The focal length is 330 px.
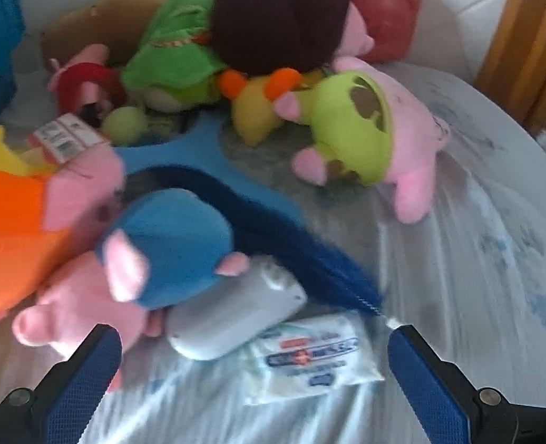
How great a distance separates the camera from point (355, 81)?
332 mm

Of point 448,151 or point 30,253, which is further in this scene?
point 448,151

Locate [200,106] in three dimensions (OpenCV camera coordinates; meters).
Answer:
(-0.101, -0.164, 0.432)

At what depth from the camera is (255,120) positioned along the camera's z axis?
0.396 m

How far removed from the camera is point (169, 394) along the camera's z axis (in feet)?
0.759

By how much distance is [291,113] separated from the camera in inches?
14.24

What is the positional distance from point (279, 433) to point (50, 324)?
0.638 ft

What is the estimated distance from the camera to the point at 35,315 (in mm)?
181

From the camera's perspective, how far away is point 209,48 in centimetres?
38.6

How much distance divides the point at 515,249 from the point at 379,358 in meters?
0.277

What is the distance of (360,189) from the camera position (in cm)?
39.3

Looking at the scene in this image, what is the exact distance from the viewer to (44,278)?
0.218 metres

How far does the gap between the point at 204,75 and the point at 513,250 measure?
47.8cm

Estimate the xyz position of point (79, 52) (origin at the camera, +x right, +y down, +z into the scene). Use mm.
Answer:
(-336, -305, 444)

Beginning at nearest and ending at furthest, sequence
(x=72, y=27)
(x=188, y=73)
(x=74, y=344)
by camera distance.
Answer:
(x=74, y=344), (x=188, y=73), (x=72, y=27)

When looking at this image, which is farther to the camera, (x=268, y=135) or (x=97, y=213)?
(x=268, y=135)

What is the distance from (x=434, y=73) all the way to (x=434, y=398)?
835 mm
